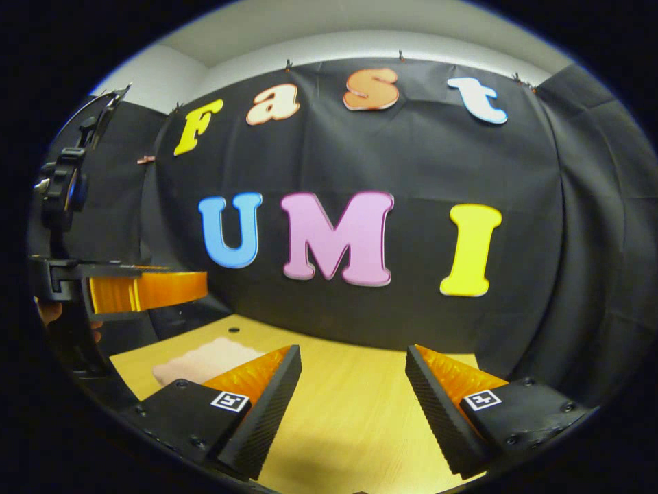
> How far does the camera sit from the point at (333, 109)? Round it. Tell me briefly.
Its depth is about 62 cm.
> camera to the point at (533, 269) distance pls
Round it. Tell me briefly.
Its depth is about 46 cm.
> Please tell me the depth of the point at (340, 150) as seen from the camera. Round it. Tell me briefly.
Depth: 62 cm.
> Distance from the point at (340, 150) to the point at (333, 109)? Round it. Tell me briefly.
Just about 20 cm.
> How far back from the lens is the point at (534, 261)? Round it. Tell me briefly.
It's 45 cm away.
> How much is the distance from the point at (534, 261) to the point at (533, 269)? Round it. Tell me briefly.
I'd say 3 cm.
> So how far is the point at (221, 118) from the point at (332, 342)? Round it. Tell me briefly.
They're about 122 cm apart.
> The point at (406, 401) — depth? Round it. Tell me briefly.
Roughly 43 cm from the viewpoint.
